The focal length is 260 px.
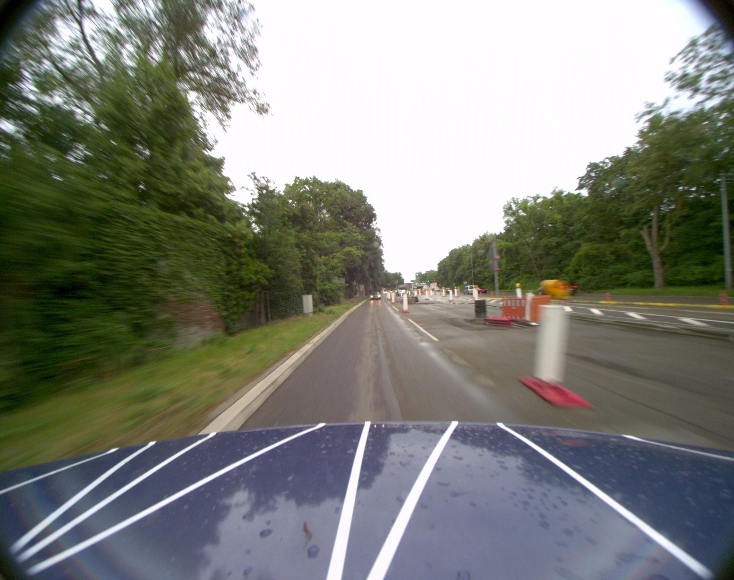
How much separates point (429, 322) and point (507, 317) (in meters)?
3.48

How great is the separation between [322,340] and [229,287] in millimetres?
4626

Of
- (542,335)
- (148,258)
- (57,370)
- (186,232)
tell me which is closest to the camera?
(542,335)

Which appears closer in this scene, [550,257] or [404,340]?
[404,340]

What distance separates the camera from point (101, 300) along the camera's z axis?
648 centimetres

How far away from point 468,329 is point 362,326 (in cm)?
461

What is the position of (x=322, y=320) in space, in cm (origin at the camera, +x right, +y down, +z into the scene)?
(-258, 151, 1436)

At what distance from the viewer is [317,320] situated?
47.0ft

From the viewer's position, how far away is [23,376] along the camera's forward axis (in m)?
4.69

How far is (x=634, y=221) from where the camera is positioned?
25.6 metres

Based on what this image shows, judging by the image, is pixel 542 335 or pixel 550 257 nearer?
pixel 542 335

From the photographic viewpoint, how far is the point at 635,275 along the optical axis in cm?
2345

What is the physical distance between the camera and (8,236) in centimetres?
397

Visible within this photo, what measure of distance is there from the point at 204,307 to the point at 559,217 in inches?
1613

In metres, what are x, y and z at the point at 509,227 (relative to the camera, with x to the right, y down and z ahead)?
(24.75, -11.48, 45.15)

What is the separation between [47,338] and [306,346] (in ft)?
17.2

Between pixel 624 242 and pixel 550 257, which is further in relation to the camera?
pixel 550 257

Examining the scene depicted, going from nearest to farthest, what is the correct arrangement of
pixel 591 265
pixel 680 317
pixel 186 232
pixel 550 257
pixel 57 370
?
pixel 57 370 → pixel 186 232 → pixel 680 317 → pixel 591 265 → pixel 550 257

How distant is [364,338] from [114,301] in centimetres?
698

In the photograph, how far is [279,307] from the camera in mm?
16130

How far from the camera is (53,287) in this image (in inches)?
221

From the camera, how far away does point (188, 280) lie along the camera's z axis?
8083 millimetres

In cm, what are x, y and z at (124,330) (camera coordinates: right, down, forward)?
(-634, 99, 669)
